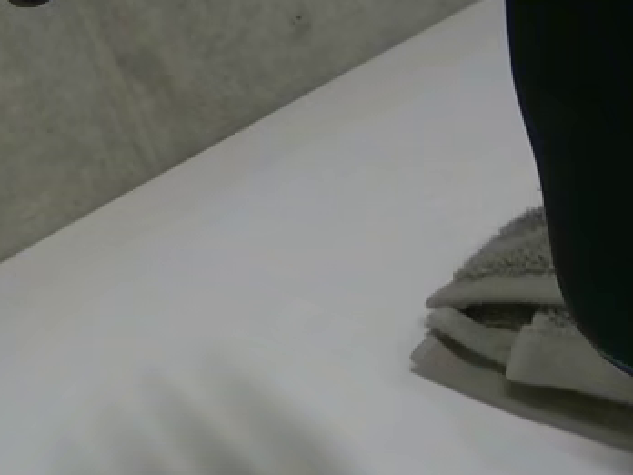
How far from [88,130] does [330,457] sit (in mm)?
507

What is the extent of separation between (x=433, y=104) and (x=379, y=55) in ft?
0.885

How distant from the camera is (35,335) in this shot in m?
0.457

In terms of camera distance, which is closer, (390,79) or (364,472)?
(364,472)

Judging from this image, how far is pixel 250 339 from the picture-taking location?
0.350 metres

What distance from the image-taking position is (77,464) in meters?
0.306

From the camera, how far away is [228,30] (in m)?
0.728

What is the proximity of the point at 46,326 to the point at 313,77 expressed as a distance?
17.17 inches

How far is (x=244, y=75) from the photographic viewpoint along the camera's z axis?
746mm

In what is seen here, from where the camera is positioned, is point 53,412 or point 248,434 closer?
point 248,434

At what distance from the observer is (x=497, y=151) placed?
1.466 ft

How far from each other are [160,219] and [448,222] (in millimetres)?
281

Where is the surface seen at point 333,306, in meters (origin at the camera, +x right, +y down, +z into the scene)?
(0.008, 0.033, 0.347)

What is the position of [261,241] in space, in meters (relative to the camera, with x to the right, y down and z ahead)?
(-0.036, 0.002, 0.454)

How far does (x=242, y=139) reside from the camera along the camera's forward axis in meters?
0.717

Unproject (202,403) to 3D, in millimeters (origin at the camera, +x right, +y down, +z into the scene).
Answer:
(-51, 73, 314)

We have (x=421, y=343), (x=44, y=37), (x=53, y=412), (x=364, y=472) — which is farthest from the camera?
(x=44, y=37)

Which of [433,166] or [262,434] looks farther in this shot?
[433,166]

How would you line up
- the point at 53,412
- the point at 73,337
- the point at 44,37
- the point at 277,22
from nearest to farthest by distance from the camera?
the point at 53,412 < the point at 73,337 < the point at 44,37 < the point at 277,22

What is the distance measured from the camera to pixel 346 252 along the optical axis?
0.395 metres

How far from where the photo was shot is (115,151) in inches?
27.18

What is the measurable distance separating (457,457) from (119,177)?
53.6 centimetres

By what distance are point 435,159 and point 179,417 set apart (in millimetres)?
247
